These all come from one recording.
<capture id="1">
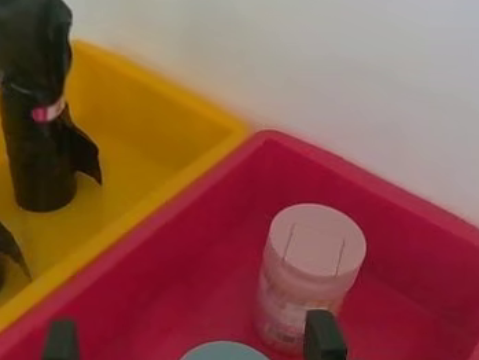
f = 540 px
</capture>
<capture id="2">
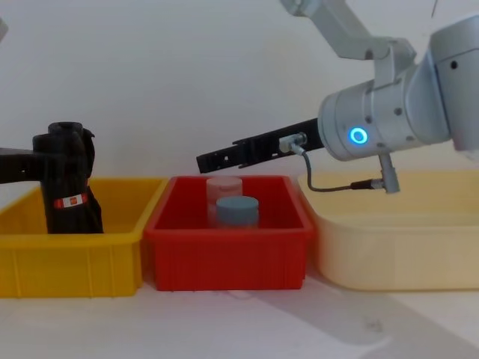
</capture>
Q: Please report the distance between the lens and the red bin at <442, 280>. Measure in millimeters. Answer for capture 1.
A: Somewhere near 318mm.
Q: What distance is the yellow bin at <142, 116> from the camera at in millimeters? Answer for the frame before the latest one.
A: The yellow bin at <142, 116> sits about 411mm away.
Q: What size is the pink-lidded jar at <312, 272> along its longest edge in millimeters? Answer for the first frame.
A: 85mm or so.
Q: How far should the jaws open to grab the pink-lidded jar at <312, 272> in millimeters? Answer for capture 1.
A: 46mm
